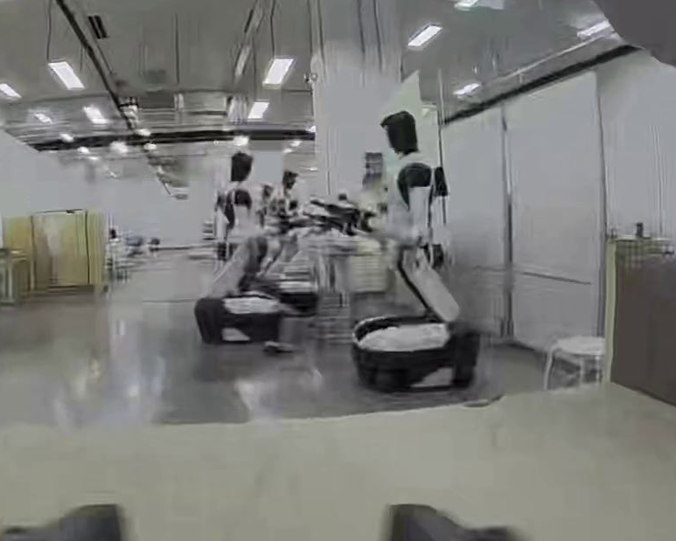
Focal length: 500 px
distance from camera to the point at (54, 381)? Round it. 292 centimeters
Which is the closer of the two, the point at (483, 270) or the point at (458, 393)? the point at (458, 393)
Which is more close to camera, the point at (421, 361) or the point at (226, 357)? the point at (421, 361)
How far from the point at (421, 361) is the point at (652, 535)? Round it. 209 centimeters
